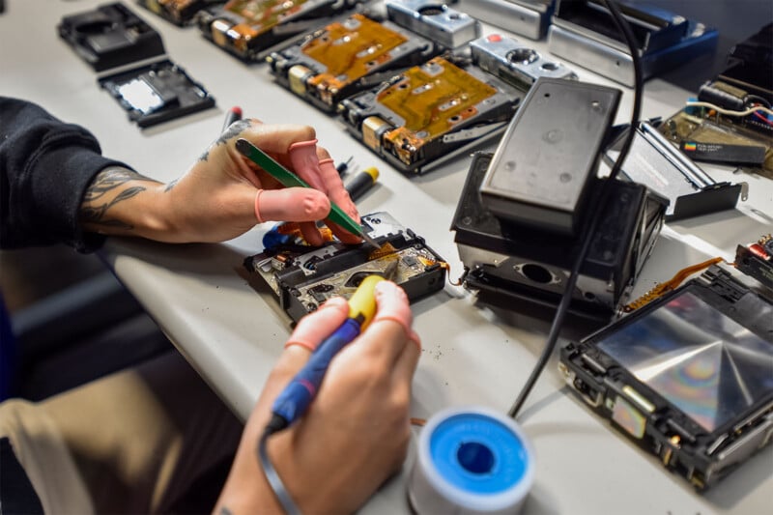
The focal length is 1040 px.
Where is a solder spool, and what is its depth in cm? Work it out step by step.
Position in the image: (471, 465)
Endpoints: (410, 476), (532, 453)
Apparent span = √((532 - 410)² + (476 - 453)²) = 124 px
True span ≈ 6.0 cm
Depth = focal length · true span / apparent span = 1040 · 6.0 / 124 = 50.3 cm
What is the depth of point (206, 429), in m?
0.731
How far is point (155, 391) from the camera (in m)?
0.745
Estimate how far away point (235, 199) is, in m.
0.647
